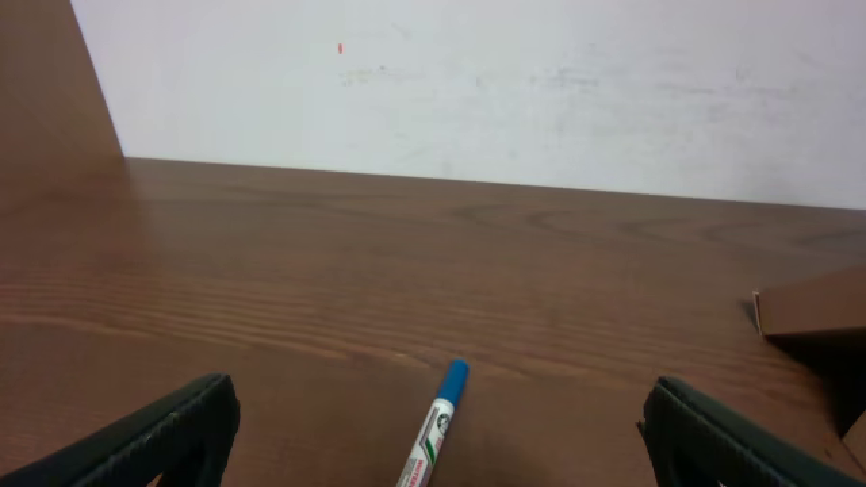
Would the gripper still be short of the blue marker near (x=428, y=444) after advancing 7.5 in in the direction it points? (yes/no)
no
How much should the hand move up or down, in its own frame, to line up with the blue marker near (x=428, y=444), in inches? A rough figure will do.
6 in down
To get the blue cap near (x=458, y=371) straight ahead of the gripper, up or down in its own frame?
down
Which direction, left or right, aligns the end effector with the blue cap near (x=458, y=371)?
right
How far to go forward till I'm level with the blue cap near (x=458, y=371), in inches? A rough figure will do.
about 7 in
